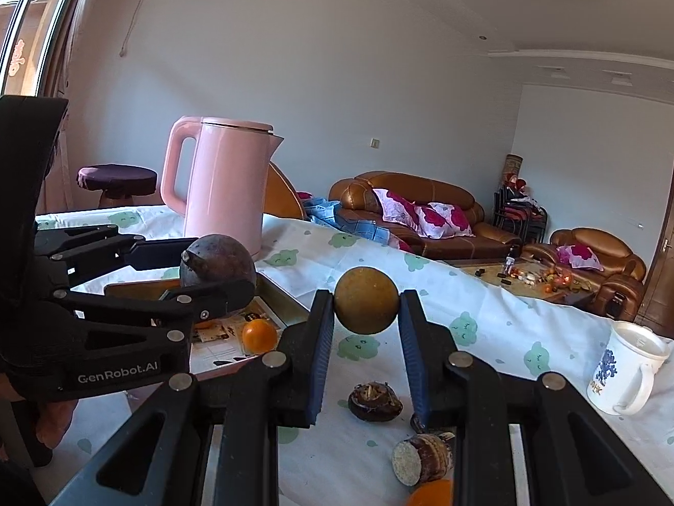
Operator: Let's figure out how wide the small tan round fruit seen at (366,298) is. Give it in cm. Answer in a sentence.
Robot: The small tan round fruit seen at (366,298) has a width of 2.4 centimeters.
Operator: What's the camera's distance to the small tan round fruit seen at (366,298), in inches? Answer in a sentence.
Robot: The distance from the camera to the small tan round fruit seen at (366,298) is 4.4 inches.
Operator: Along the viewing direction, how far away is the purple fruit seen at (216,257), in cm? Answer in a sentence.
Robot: In this image, the depth of the purple fruit seen at (216,257) is roughly 16.0 centimeters.
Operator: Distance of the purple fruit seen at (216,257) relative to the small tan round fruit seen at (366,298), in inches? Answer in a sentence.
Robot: Between the small tan round fruit seen at (366,298) and the purple fruit seen at (216,257), the distance is 3.8 inches.
